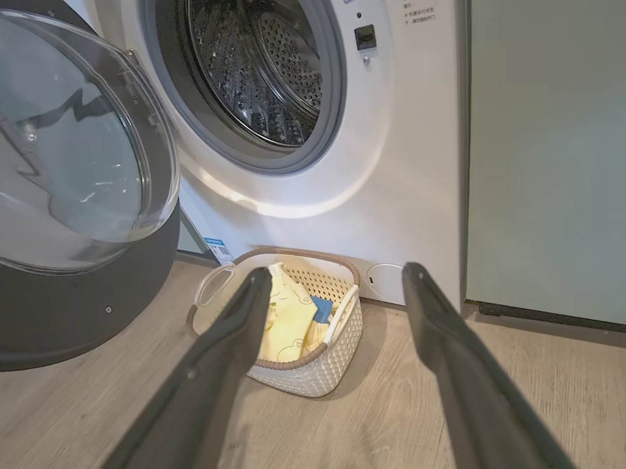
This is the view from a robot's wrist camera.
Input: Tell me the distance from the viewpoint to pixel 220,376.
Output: Roughly 7.1 centimetres from the viewpoint.
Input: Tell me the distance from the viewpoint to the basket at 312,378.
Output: Roughly 47.3 centimetres from the viewpoint.
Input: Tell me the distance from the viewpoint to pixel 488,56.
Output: Roughly 28.2 centimetres from the viewpoint.
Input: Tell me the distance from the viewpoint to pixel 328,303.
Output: Roughly 57.2 centimetres from the viewpoint.
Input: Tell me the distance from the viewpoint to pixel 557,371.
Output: Roughly 46.2 centimetres from the viewpoint.
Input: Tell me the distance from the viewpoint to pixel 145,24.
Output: Roughly 45.9 centimetres from the viewpoint.
